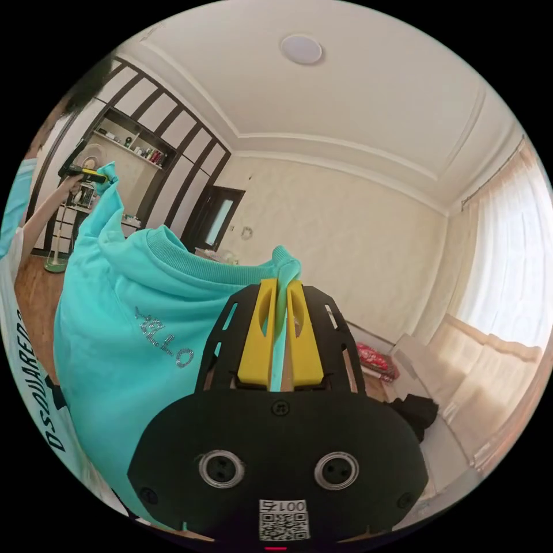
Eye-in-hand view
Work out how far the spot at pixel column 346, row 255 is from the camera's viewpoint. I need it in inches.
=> Approximately 82.4 in.
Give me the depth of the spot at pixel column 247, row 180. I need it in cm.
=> Approximately 271.9 cm.
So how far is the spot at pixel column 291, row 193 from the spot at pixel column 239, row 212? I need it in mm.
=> Approximately 985 mm.
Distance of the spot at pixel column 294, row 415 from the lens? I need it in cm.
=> Approximately 4.2 cm.
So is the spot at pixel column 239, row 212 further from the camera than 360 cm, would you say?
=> No.
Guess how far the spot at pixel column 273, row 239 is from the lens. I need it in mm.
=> Approximately 2449 mm.
